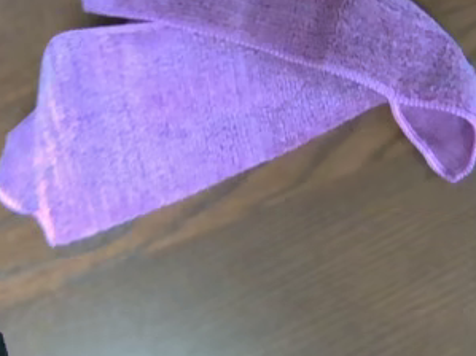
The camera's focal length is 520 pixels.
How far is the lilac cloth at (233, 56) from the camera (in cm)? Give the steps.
True size ≈ 21.4 cm
Edges: (41, 87), (435, 24)
Size in pixels = √((435 - 41)² + (87 - 24)²) = 399 px
Distance = focal length · true size / size in pixels = 520 · 21.4 / 399 = 27.9 cm
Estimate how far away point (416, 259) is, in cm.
30.2
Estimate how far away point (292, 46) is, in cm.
27.6
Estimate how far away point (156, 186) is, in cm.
28.1
